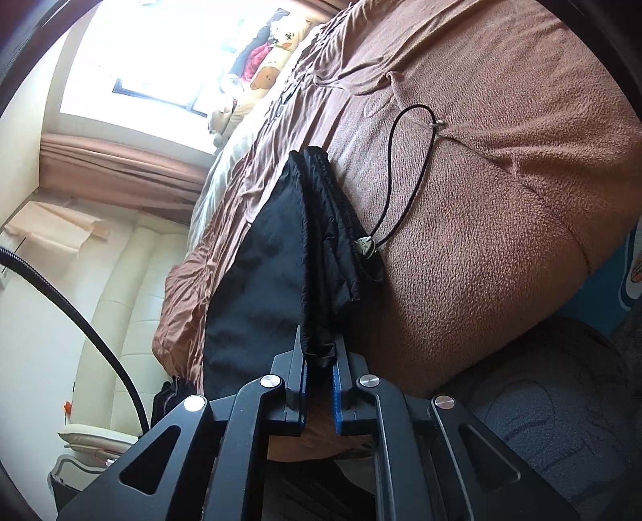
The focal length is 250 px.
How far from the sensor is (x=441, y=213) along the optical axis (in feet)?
0.38

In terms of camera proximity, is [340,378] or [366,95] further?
[366,95]

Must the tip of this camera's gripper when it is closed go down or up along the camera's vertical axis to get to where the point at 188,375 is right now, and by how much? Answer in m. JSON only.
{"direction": "down", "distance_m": 0.349}

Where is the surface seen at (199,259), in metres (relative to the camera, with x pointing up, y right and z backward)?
(0.083, -0.557, -1.100)

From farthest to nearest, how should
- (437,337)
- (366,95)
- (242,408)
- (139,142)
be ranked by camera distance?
(139,142), (366,95), (437,337), (242,408)

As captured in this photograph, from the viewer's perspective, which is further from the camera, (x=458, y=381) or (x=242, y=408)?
(x=458, y=381)

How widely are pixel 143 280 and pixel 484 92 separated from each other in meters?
1.79

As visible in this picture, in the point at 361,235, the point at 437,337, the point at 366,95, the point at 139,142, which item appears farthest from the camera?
the point at 139,142

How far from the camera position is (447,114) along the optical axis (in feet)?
0.40

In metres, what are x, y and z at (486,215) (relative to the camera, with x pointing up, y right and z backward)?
(0.027, 0.075, -0.093)

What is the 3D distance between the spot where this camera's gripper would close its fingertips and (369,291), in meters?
0.04

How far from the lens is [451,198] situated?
0.366ft

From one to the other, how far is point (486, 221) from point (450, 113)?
0.279 feet

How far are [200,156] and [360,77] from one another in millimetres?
1650

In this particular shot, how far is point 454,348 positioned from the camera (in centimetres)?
9.7

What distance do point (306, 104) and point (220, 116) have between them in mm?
1305

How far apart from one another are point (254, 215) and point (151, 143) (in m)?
1.54

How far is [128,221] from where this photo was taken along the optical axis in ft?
5.39

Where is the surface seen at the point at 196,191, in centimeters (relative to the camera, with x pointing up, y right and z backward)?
(61.1, -87.8, -160.2)

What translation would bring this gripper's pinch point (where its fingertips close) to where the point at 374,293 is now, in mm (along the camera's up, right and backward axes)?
(27, 29, -8)

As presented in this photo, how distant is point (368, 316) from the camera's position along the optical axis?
5.44 inches

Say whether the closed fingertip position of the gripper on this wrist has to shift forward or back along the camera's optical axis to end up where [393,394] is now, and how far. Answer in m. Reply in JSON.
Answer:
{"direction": "back", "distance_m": 0.058}

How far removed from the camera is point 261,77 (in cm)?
119.7

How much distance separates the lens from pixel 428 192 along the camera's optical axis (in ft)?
0.41

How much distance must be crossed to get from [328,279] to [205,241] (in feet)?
3.70

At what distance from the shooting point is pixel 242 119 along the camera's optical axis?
135.1cm

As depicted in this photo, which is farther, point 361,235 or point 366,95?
point 366,95
